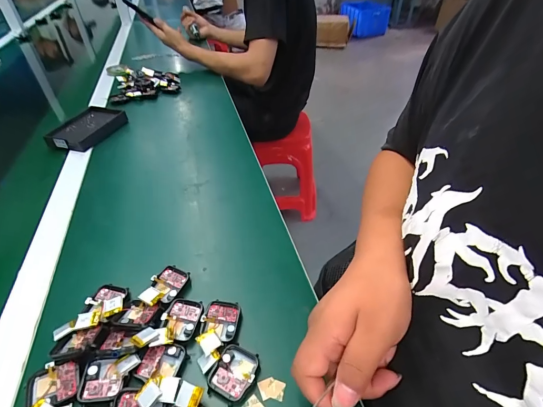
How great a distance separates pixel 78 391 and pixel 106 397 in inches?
0.98

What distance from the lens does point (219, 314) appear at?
1.055 ft

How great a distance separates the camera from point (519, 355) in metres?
0.193

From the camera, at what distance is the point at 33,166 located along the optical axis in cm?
58.0

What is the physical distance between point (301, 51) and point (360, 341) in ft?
3.142

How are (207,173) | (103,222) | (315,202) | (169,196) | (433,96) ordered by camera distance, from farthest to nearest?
(315,202)
(207,173)
(169,196)
(103,222)
(433,96)

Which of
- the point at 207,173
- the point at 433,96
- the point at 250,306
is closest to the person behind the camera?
the point at 433,96

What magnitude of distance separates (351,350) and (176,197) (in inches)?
13.73

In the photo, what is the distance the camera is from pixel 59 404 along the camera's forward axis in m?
0.256

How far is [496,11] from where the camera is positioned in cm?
22.7

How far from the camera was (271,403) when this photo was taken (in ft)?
0.883

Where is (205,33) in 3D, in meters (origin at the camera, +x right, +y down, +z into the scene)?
(-0.268, -0.689, 1.215)

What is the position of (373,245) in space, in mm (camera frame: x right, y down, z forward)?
(95, 39, 282)

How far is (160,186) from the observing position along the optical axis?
490 mm

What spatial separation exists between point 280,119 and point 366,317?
1012 millimetres

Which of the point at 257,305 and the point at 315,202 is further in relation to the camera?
the point at 315,202

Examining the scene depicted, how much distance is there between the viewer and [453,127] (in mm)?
243

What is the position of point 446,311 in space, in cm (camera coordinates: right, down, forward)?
(13.8, 8.5, 24.1)

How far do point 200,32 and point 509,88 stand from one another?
1261 mm

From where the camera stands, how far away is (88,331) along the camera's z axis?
0.979 feet

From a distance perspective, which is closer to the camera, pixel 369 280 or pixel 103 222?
pixel 369 280

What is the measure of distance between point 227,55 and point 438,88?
2.227 feet

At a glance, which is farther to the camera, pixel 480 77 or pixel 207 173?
pixel 207 173
